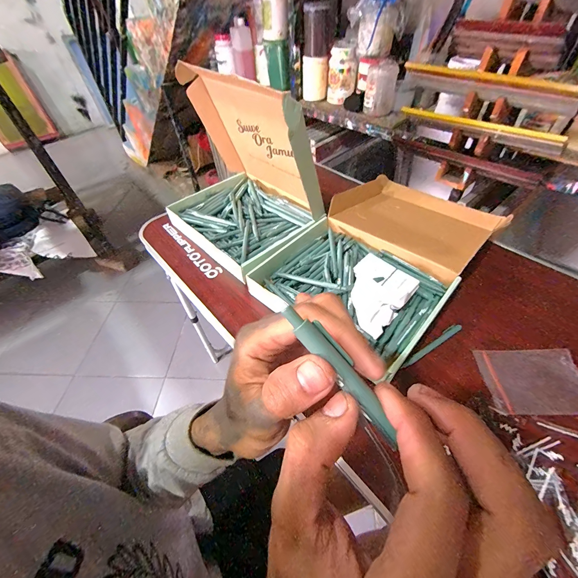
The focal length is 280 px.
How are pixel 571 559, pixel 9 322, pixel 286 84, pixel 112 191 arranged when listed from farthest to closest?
pixel 112 191, pixel 9 322, pixel 286 84, pixel 571 559

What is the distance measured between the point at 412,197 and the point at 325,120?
51.6 centimetres

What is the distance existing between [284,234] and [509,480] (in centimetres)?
57.9

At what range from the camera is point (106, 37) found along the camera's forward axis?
66.40 inches

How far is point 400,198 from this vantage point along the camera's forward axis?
744 mm

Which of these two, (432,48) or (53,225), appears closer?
(432,48)

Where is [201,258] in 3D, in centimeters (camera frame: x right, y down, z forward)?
(-19.8, -6.8, 64.0)

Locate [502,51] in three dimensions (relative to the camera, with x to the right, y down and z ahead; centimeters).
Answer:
(42.1, -46.9, 55.8)

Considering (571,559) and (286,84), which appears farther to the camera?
(286,84)

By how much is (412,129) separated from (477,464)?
0.994m

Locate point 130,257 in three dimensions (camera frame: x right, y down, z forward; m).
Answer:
(-0.867, -0.173, 1.543)

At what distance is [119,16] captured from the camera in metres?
1.449

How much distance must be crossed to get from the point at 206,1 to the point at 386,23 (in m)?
0.666

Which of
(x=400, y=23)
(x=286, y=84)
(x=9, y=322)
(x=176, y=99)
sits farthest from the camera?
(x=176, y=99)

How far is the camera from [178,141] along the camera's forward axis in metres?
1.765

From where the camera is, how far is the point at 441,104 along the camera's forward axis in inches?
33.42

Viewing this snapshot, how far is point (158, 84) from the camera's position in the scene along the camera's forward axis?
137.5cm

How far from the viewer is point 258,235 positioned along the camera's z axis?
2.071ft

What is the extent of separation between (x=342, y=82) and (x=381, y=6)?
22.9 centimetres

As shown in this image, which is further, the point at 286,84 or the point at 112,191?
the point at 112,191

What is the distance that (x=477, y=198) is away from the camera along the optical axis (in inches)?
32.43

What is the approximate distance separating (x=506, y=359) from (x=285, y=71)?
115.4 cm

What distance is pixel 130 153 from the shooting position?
2.186 metres
